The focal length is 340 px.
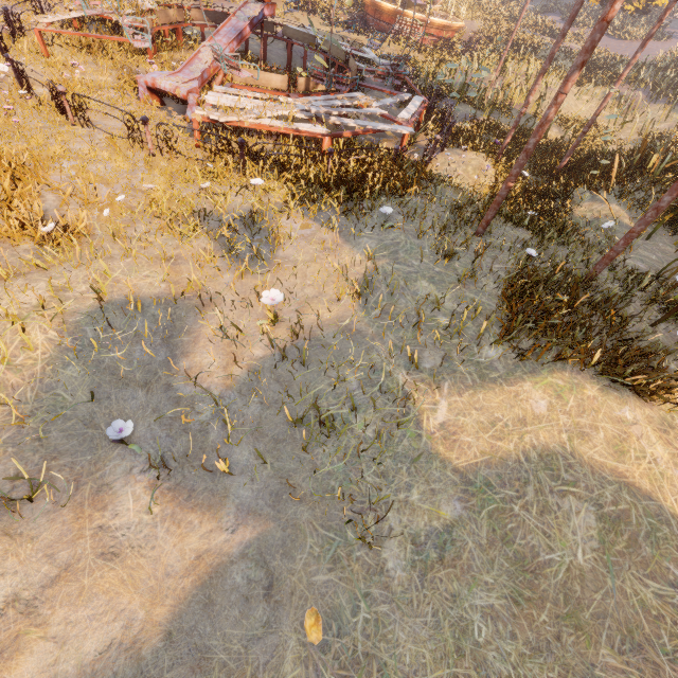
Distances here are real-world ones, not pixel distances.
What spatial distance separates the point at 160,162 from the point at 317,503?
7.84 metres

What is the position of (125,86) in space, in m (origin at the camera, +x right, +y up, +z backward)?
(-5.51, 6.52, -8.75)

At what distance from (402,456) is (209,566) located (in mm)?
2171

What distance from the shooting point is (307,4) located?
21.9 meters

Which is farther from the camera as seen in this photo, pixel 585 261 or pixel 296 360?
pixel 585 261

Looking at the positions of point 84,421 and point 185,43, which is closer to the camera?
point 84,421

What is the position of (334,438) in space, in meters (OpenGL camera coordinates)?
(-0.06, -1.16, -3.96)

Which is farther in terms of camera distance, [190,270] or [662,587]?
[190,270]

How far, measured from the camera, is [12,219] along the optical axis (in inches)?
217

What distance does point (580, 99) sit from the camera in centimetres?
2080

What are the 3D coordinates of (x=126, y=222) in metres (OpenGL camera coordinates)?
(-3.84, 2.09, -6.12)

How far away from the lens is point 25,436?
3477 mm

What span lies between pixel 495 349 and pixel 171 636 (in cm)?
480

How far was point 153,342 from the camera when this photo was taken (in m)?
4.53

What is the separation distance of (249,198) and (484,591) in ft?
22.2

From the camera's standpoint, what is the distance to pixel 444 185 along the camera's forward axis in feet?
28.0

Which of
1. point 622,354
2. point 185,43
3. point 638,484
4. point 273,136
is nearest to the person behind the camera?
point 638,484

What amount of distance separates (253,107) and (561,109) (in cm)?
1768

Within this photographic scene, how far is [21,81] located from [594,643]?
46.1 feet

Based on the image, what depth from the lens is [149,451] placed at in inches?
144

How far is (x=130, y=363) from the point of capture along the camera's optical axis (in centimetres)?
427

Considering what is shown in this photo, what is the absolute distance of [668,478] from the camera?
4.12 m

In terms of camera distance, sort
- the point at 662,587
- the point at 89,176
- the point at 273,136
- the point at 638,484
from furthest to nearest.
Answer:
the point at 273,136 > the point at 89,176 > the point at 638,484 > the point at 662,587
